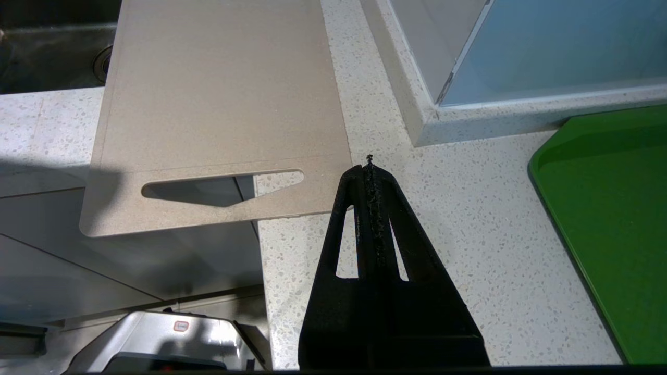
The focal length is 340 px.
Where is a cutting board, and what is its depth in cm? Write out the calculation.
Position in the image: (221, 102)
Opposite edges: (100, 118), (342, 118)
Size in pixels = 342 − 100 = 242 px
Physical size ≈ 25.3 cm
Distance from the camera = focal length × physical size ÷ size in pixels = 340 × 25.3 ÷ 242 = 35.5 cm
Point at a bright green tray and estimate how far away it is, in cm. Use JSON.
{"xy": [598, 165], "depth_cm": 36.9}
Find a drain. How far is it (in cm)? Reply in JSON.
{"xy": [98, 64], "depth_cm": 63.8}
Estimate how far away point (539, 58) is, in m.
0.297
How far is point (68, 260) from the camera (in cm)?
56.7
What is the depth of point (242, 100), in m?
0.368
